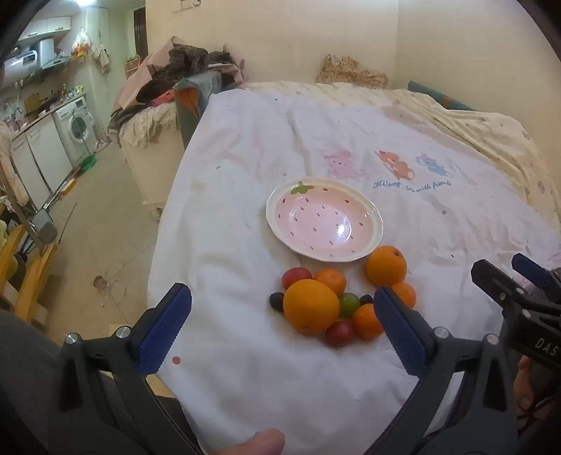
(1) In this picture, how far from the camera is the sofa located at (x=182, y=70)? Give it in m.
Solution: Approx. 0.647 meters.
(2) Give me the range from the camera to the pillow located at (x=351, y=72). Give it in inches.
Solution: Approx. 54.0 inches.
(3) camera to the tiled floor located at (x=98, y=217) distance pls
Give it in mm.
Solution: Approx. 1049 millimeters.
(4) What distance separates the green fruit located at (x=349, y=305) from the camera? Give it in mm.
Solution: Approx. 240 millimeters.
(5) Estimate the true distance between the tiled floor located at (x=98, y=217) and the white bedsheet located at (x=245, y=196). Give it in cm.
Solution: Approx. 132.8 centimeters.
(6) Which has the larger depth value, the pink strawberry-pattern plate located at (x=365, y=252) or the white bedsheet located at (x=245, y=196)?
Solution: The white bedsheet.
